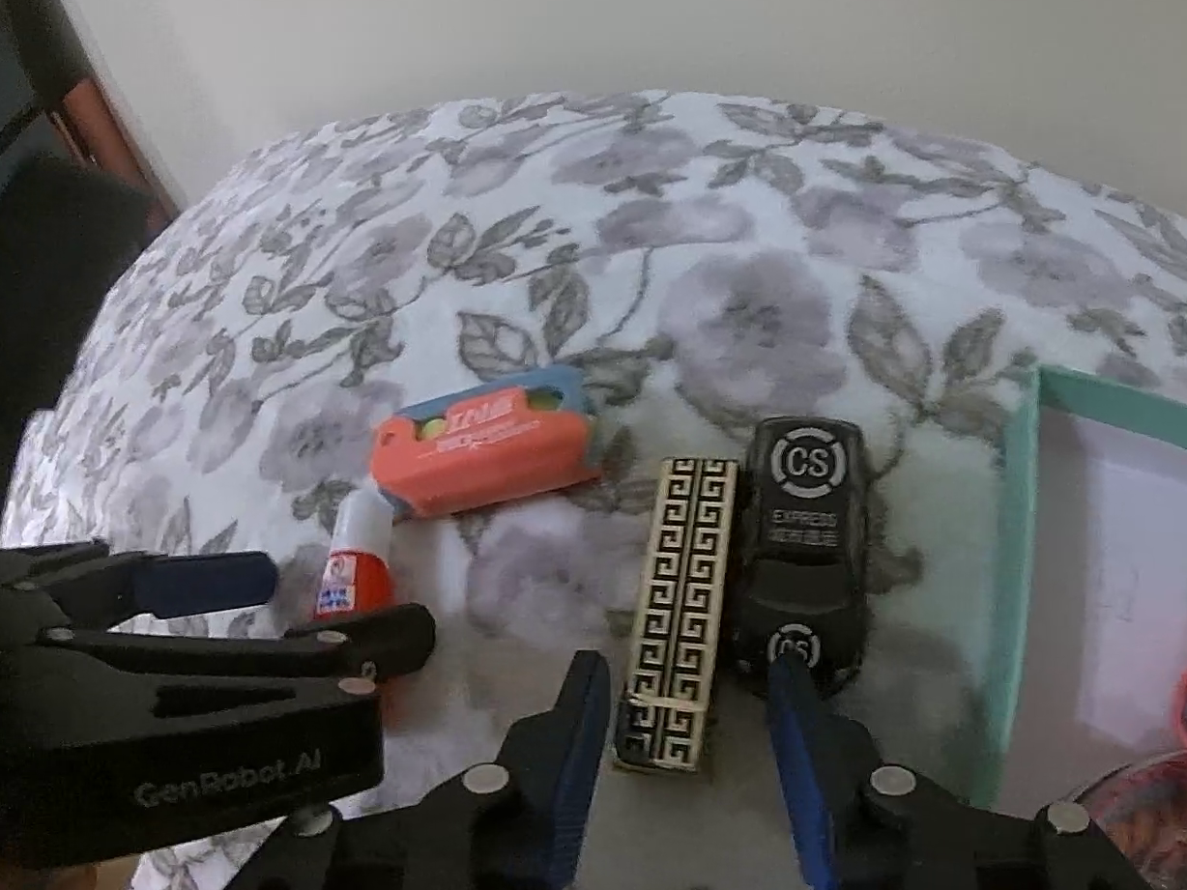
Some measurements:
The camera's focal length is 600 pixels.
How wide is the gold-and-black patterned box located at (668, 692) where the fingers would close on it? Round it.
2 cm
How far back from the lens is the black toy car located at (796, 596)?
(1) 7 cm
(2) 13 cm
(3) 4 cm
(2) 13 cm
